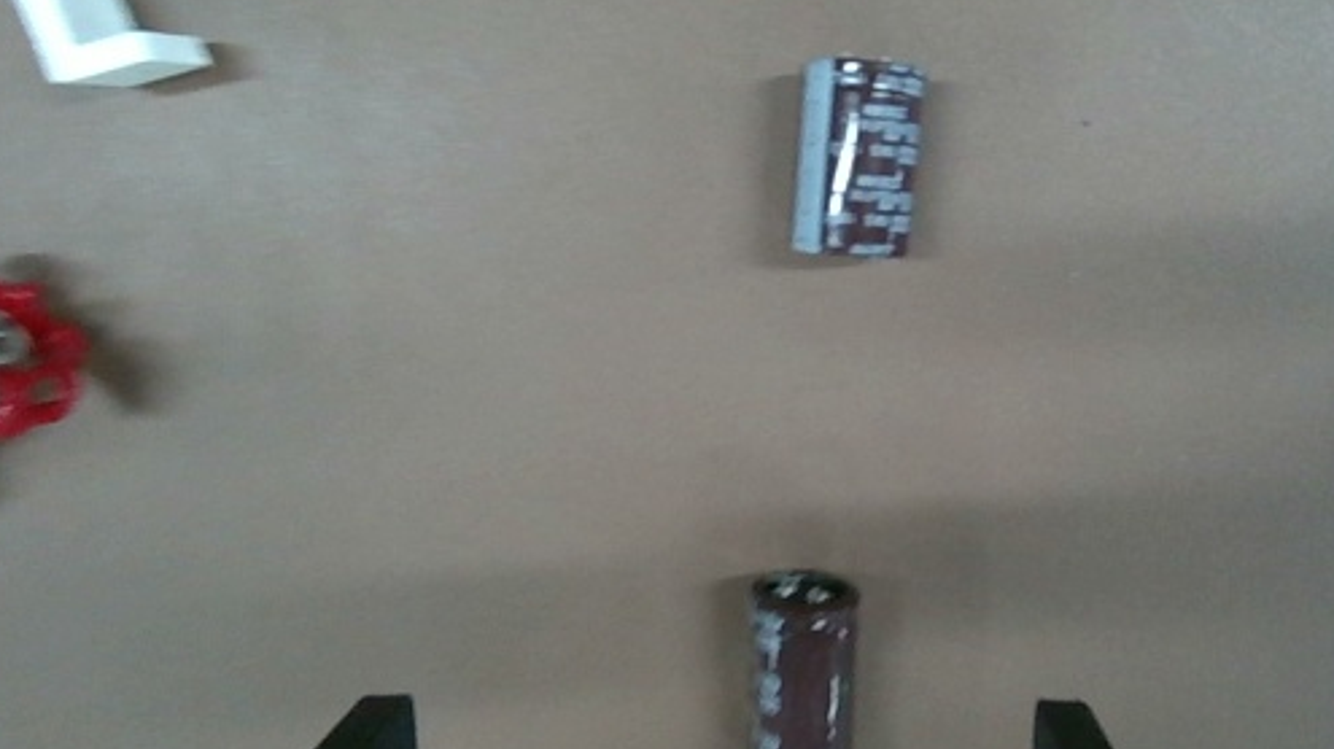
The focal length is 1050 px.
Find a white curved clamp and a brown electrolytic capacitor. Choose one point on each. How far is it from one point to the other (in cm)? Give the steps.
White curved clamp: at (71, 6), depth: about 24.8 cm
Brown electrolytic capacitor: at (801, 607), depth: about 26.7 cm
Gap in the image plane: about 22.9 cm
Depth gap = 26.7 - 24.8 = 1.9 cm
Total distance = sqrt(gap in the image plane^2 + depth gap^2) = sqrt(22.9^2 + 1.9^2) = 23.0 cm
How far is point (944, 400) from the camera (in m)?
0.285
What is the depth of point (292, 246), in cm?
27.5
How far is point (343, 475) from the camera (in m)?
0.285
